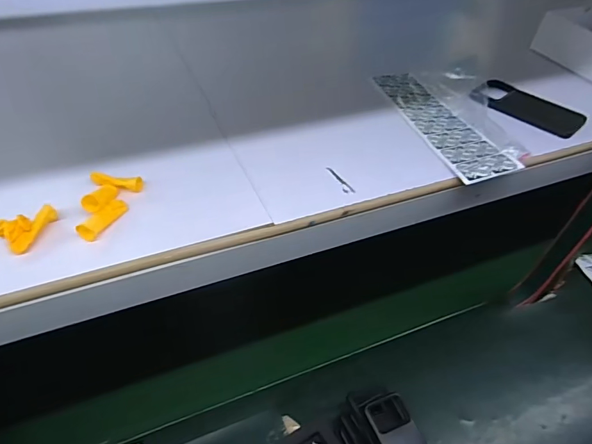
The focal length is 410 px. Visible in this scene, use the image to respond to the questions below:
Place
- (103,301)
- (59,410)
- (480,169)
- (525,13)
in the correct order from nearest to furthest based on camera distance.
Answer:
(480,169) < (103,301) < (59,410) < (525,13)

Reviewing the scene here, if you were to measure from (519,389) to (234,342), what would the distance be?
59.9 cm

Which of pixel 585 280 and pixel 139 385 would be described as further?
pixel 585 280

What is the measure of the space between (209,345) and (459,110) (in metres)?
0.685

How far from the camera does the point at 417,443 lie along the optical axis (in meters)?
0.638

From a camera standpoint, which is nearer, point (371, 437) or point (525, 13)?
point (371, 437)

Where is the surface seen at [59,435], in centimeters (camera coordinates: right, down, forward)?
(-41.0, 37.2, 68.0)

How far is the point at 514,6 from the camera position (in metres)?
1.303

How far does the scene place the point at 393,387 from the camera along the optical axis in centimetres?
77.5

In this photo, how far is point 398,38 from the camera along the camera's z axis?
1423 mm

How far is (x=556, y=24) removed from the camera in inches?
31.83

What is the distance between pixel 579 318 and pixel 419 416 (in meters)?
0.512

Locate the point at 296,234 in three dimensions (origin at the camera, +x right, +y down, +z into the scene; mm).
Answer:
(0, 23, 654)

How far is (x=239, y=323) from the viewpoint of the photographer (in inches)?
36.94

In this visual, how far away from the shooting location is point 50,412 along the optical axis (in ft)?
2.213

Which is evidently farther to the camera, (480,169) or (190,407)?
(190,407)

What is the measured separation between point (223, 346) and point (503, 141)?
69.4cm

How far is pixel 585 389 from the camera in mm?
802

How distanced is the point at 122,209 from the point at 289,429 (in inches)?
18.79

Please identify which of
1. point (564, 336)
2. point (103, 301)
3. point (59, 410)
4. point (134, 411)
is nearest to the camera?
point (103, 301)

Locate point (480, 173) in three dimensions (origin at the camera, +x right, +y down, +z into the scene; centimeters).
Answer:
(23.5, -5.9, 53.7)

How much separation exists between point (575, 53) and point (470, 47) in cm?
66.3

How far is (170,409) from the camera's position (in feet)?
2.771
